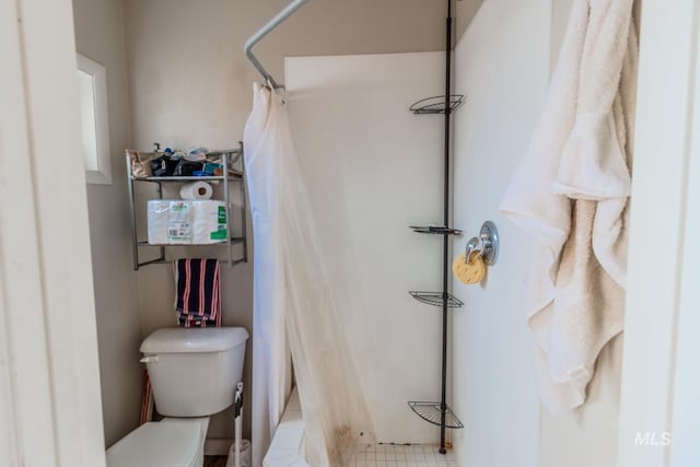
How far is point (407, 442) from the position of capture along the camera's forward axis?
1602mm

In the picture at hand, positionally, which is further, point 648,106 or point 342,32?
point 342,32

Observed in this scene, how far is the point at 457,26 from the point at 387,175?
754 millimetres

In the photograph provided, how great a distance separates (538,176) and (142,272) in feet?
5.98

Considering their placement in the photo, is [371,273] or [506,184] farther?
[371,273]

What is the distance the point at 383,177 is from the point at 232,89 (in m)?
0.88

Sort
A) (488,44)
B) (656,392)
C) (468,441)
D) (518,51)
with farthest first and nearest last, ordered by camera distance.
1. (468,441)
2. (488,44)
3. (518,51)
4. (656,392)

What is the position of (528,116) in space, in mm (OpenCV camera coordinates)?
(465, -304, 814)

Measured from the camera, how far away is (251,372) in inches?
66.6

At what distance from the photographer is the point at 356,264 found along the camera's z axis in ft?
5.15

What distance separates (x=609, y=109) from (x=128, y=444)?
76.4 inches

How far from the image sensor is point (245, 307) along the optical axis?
1.65m

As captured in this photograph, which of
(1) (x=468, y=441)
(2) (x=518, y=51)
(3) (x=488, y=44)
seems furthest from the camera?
(1) (x=468, y=441)

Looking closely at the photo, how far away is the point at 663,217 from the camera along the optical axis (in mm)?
355

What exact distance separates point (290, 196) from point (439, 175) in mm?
723

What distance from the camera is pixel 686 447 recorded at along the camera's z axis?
13.4 inches

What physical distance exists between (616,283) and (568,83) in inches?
14.2

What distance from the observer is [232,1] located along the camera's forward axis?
1546 millimetres

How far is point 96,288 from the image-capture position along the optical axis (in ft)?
4.58

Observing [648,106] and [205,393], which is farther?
[205,393]

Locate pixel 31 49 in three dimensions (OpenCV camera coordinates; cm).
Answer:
(-37, -21, 36)

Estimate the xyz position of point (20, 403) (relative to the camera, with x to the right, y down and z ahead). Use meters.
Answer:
(-0.37, 0.19, 0.35)

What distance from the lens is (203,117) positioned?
5.22 feet
